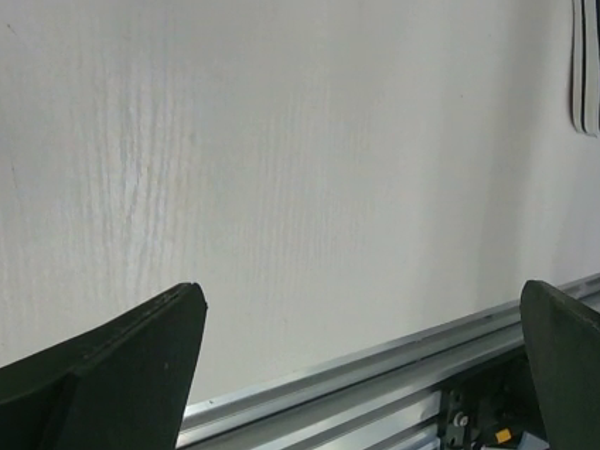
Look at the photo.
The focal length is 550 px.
<question>Please compute the straight-line distance between the table near <252, 96> and the spot at <484, 248>. Reply in plain English.</question>
<answer>Around 24.7 centimeters, point to point.</answer>
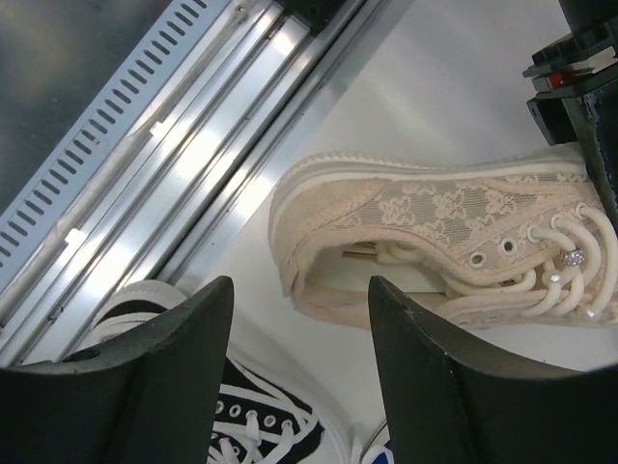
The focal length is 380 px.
<question>Please compute the straight-line distance between the metal rail near <193, 164> and the spot at <281, 416>. Reply in plain English.</question>
<answer>Around 22.2 centimeters, point to point.</answer>
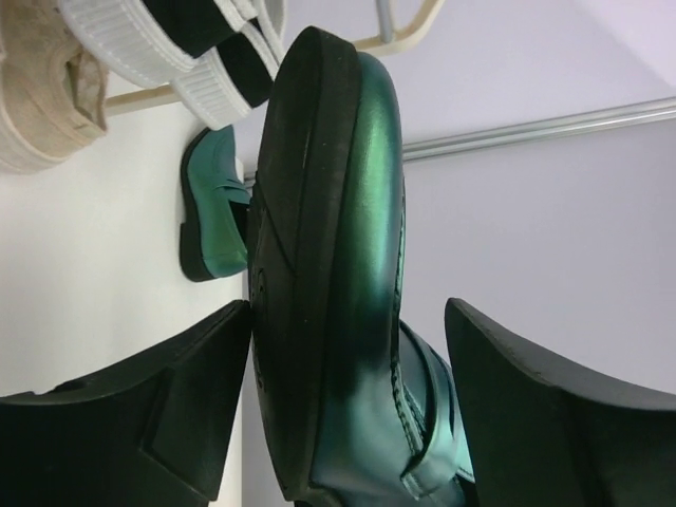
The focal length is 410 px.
<question>Please compute the straight-line distance between the spot at <381, 194> and the dress shoe near <338, 263>. Reply in plain English.</question>
<answer>Around 1.9 centimeters, point to point.</answer>
